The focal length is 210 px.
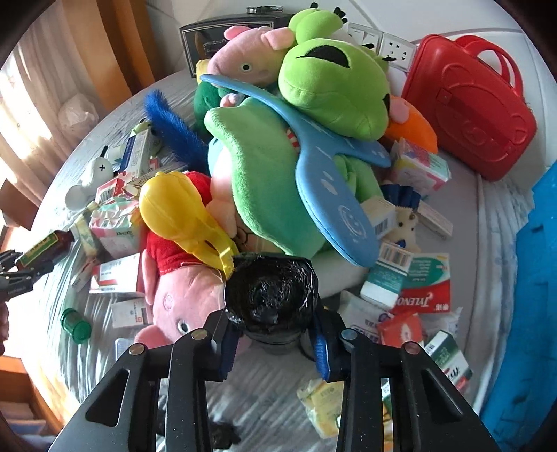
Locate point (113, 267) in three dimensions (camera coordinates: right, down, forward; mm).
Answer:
(-156, 31, 159)

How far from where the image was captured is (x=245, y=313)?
8.2 cm

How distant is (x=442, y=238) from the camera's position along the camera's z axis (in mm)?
216

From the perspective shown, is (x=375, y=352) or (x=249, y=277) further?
(x=249, y=277)

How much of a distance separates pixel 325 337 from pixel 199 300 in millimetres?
91

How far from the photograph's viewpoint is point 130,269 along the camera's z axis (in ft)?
0.503

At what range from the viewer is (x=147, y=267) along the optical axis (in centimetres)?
14.7

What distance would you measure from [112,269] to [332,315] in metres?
0.195

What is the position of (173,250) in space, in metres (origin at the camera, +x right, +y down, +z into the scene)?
(-0.076, 0.011, 0.145)

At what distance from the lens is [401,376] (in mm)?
54

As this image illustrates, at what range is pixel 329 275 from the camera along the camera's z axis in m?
0.174

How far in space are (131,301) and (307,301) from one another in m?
0.181

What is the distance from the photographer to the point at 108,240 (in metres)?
0.147

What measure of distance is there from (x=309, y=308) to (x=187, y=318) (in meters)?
0.092

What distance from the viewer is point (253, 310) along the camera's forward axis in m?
0.084

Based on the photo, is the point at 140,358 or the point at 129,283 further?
the point at 129,283

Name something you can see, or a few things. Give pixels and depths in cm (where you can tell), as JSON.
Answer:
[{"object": "pink plush pig", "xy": [185, 299]}, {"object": "black wrapped roll", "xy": [272, 296], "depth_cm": 8.7}]

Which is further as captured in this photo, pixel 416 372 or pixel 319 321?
pixel 319 321
